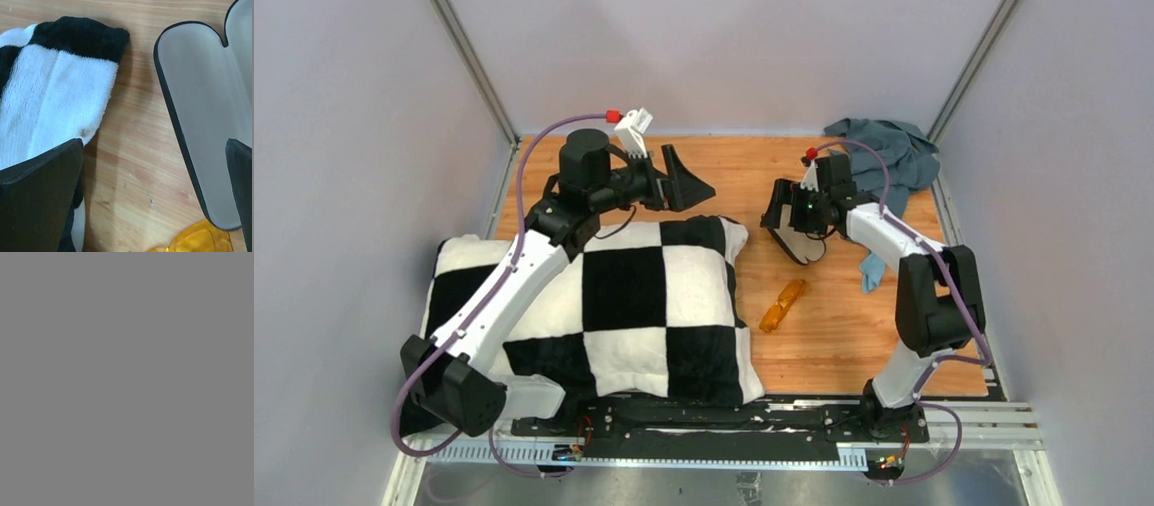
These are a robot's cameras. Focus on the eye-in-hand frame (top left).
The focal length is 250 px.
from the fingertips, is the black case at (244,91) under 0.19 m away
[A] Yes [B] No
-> [A]
